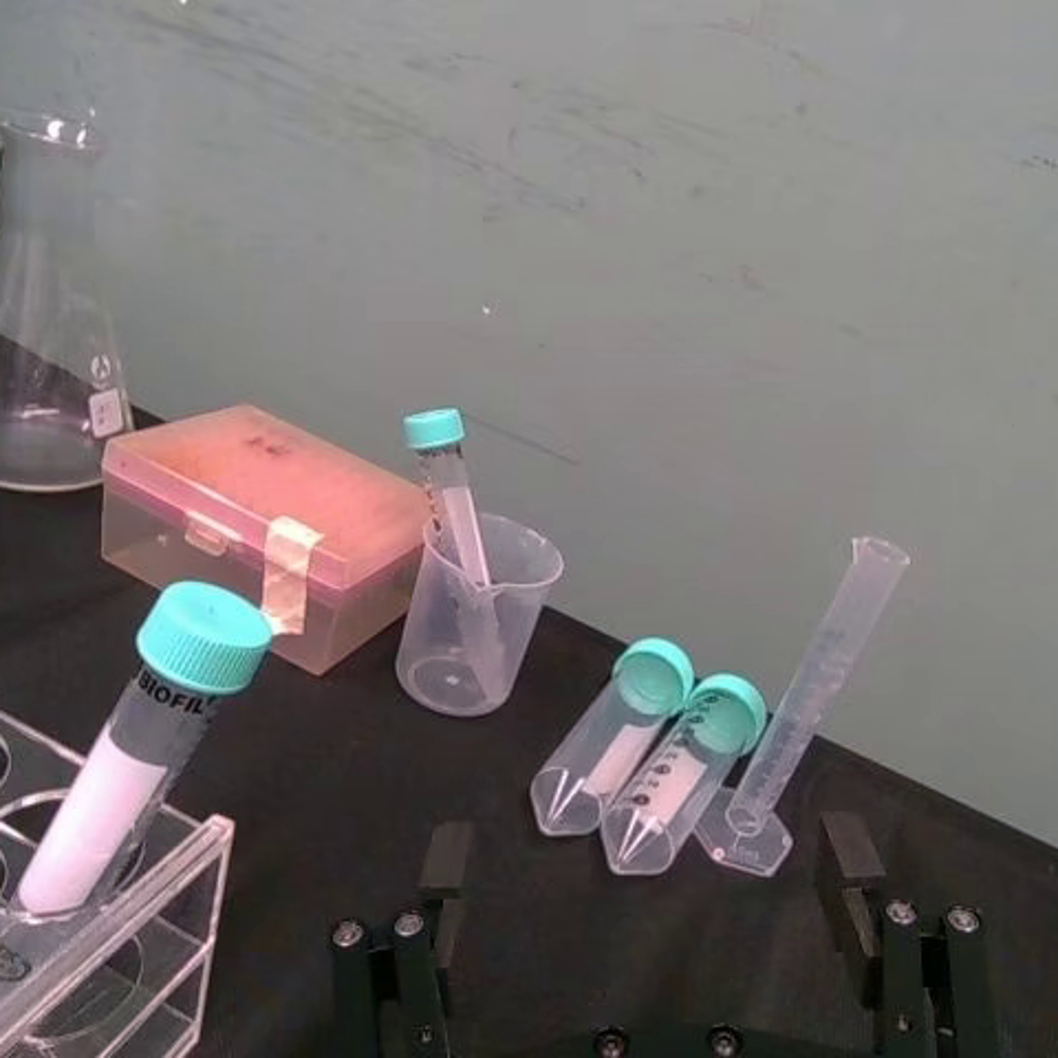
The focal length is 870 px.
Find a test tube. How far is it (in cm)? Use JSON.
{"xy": [596, 759], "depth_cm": 35.3}
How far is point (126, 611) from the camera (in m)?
0.346
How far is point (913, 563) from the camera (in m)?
0.654
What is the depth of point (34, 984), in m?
0.150
